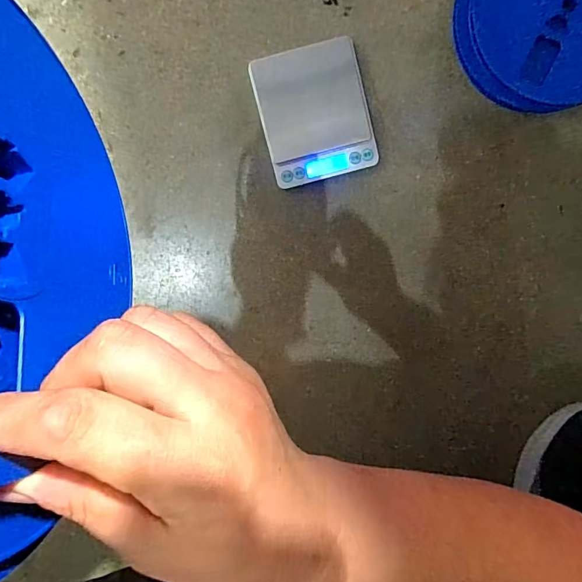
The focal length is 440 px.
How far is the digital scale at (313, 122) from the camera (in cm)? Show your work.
Opposite edges: (297, 47), (331, 177)
Actual size ≈ 13.2 cm
Apparent size = √((331 − 297)² + (177 − 47)²) = 134 px
Depth = focal length × actual size ÷ apparent size = 440 × 13.2 ÷ 134 = 43.3 cm
